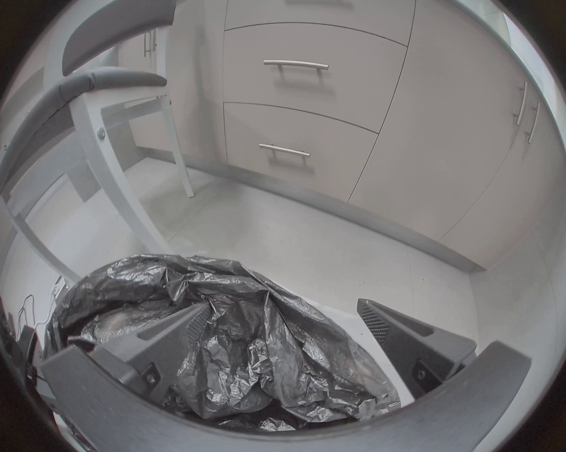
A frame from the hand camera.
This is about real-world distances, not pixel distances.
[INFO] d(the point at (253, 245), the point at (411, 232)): 60.0 centimetres
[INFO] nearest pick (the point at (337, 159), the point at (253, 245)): the point at (337, 159)
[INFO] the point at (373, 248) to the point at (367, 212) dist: 13.5 centimetres
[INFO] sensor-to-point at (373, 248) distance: 49.7 centimetres
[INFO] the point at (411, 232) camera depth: 49.6 centimetres
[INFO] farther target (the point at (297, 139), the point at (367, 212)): the point at (367, 212)
